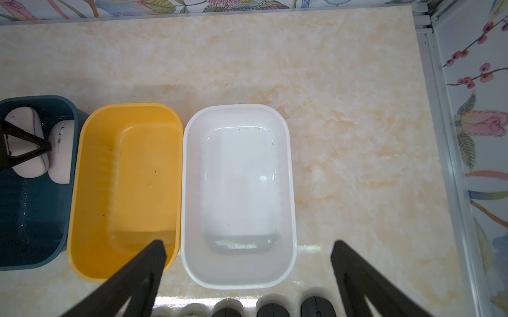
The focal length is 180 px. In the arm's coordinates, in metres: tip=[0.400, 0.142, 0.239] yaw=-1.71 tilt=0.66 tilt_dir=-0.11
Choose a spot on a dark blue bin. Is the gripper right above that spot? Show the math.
Dark blue bin: pixel (39, 215)
Where the gripper would land: (251, 209)
Offset right in the picture ≈ -0.381 m
Offset up in the picture ≈ -0.014 m
Picture right, in the arm's axes = (cos(yaw), sin(yaw)) = (cos(-1.71), sin(-1.71)) = (-0.139, -0.990)
Picture up, in the arm's axes = (-sin(yaw), cos(yaw)) = (0.990, -0.139)
Move = offset right × picture right + offset up × picture up = -0.381 × (-0.139, -0.990) + (-0.014) × (0.990, -0.139) = (0.039, 0.379) m
Goal = tip + move = (0.400, 0.142) + (0.039, 0.379) = (0.439, 0.521) m
Length of the move = √(0.039² + 0.379²) = 0.381 m
Lined up (within 0.02 m)? 0.381 ≥ 0.02, so no
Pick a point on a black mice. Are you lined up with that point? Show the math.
Black mice: pixel (316, 306)
Where the gripper would land: (251, 209)
Offset right in the picture ≈ 0.102 m
Offset up in the picture ≈ -0.135 m
Picture right, in the arm's axes = (cos(yaw), sin(yaw)) = (cos(-1.71), sin(-1.71)) = (-0.139, -0.990)
Picture up, in the arm's axes = (-sin(yaw), cos(yaw)) = (0.990, -0.139)
Move = offset right × picture right + offset up × picture up = 0.102 × (-0.139, -0.990) + (-0.135) × (0.990, -0.139) = (-0.148, -0.082) m
Goal = tip + move = (0.400, 0.142) + (-0.148, -0.082) = (0.252, 0.060) m
Length of the move = √((-0.148)² + (-0.082)²) = 0.169 m
Lined up (within 0.02 m)? 0.169 ≥ 0.02, so no
